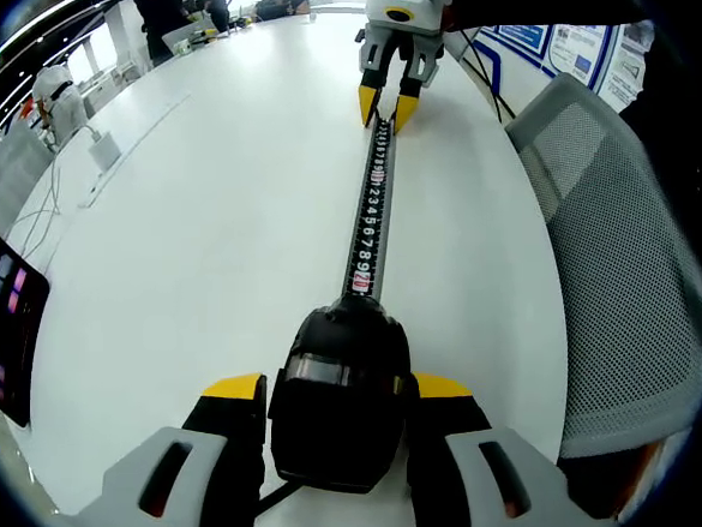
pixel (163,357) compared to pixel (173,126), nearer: pixel (163,357)
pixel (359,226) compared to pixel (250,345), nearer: pixel (250,345)
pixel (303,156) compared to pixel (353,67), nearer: pixel (303,156)
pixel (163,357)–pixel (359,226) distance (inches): 7.3
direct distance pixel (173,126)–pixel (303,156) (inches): 10.5
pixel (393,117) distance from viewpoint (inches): 10.6
